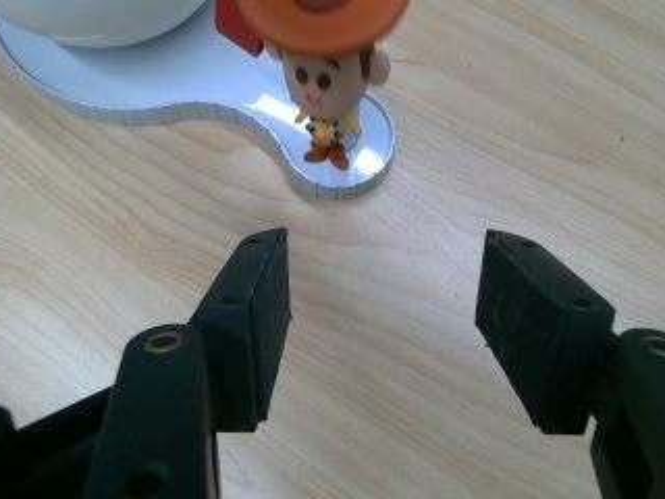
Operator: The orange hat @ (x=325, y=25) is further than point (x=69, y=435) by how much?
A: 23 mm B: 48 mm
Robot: B
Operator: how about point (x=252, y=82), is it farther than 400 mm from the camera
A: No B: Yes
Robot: A
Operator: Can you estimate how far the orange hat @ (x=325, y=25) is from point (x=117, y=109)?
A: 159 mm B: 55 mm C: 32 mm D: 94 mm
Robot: A
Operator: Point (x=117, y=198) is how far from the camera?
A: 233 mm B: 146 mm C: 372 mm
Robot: A
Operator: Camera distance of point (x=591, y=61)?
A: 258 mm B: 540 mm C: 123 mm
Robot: A
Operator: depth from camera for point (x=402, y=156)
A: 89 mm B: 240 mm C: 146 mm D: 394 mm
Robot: B
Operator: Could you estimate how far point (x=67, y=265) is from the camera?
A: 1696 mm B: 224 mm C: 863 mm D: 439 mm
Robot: B
